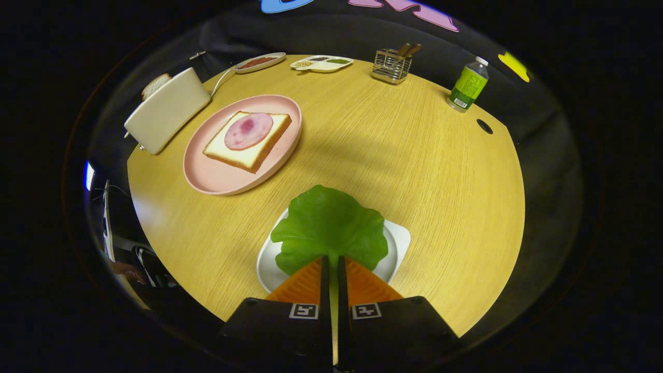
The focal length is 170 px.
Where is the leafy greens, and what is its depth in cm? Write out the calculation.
Location: (331, 228)
Opposite edges: (271, 232), (384, 225)
Size in pixels = √((384 - 271)² + (232 - 225)²) = 113 px
True size ≈ 11.3 cm
Depth = focal length × true size / size in pixels = 170 × 11.3 / 113 = 17.0 cm
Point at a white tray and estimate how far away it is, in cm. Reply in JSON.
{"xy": [399, 243], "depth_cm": 16.7}
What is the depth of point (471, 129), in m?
0.26
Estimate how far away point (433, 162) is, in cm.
21.6
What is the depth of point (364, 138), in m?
0.23
